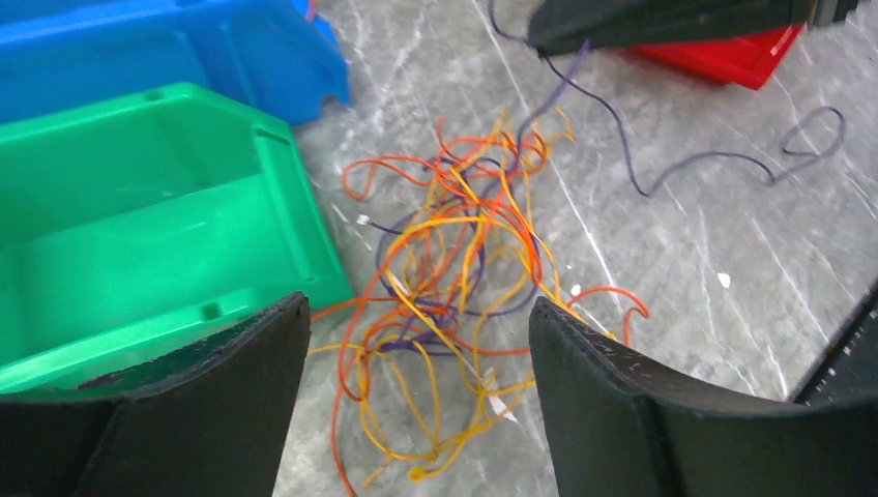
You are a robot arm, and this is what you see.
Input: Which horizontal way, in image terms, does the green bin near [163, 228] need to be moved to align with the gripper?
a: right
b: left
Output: a
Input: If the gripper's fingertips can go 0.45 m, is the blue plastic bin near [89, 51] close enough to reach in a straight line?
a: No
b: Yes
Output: b
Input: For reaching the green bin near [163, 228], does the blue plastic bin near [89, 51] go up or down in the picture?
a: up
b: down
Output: b
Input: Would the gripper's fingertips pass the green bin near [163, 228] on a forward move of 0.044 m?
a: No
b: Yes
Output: a
